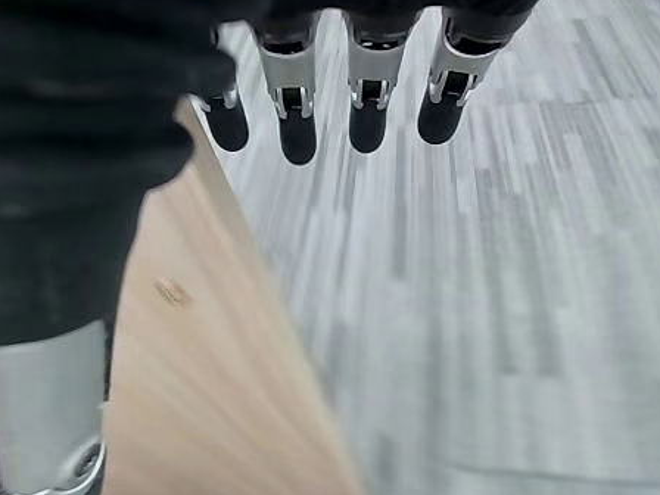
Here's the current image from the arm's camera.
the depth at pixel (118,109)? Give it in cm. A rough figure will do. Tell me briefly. The depth is 5 cm.
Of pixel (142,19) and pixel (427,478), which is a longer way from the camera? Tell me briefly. Pixel (427,478).
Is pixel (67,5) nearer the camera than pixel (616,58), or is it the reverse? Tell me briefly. It looks like pixel (67,5) is nearer.
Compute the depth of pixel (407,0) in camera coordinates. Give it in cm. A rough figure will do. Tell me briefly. The depth is 9 cm.
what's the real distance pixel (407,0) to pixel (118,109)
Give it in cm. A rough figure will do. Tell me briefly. ~6 cm
